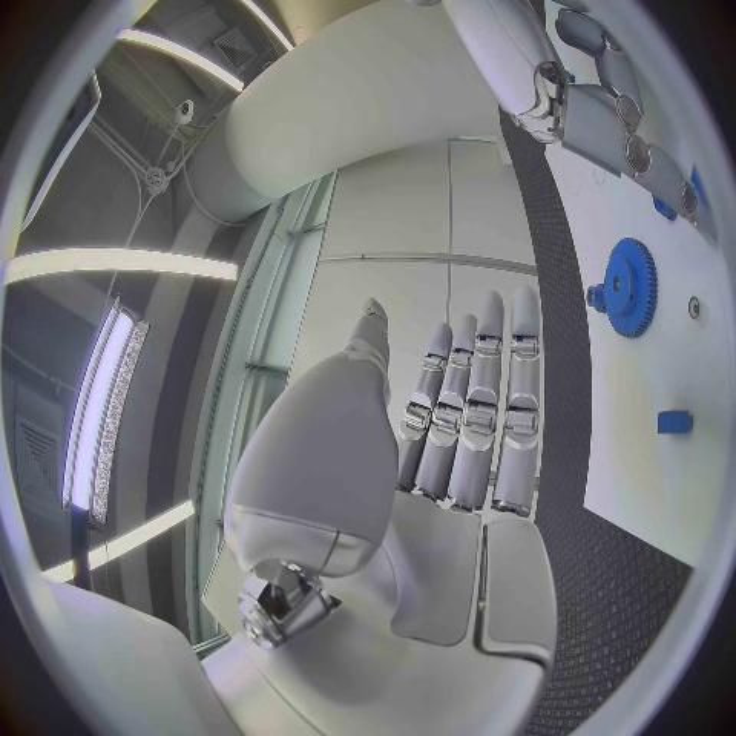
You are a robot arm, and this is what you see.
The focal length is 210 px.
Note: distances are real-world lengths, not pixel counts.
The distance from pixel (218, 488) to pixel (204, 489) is 0.155 m.
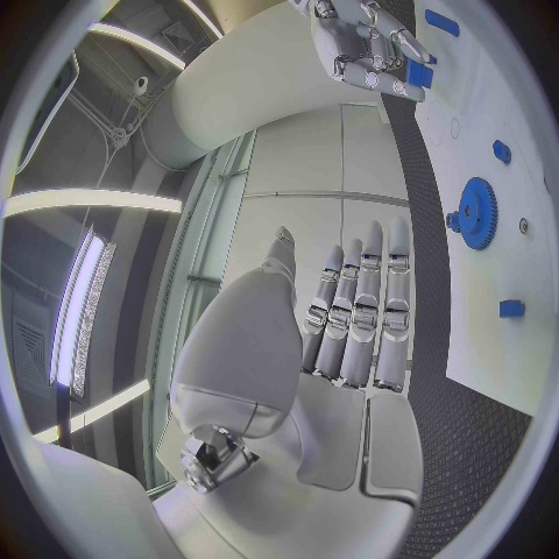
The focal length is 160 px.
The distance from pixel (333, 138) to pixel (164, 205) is 1.544 m.
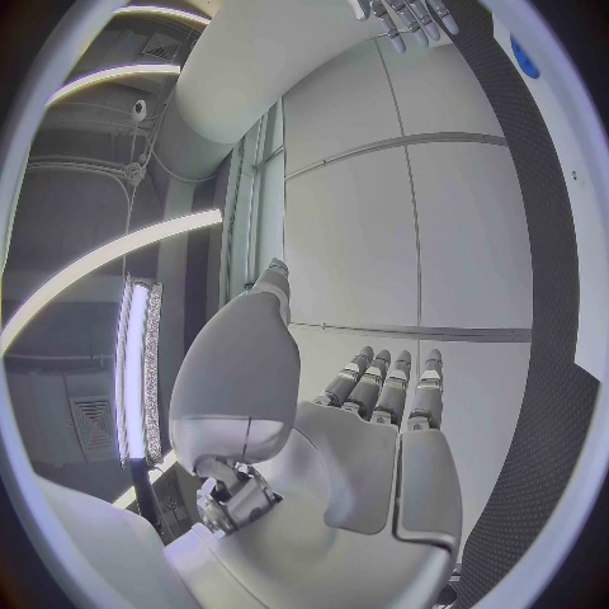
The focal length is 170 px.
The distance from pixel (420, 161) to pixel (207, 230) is 1.937 m.
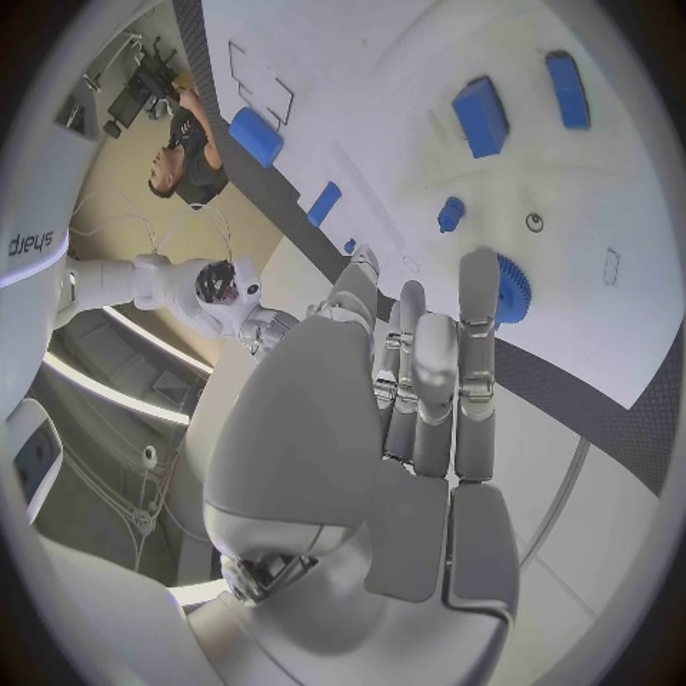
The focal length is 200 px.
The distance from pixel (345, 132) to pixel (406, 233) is 0.094 m.
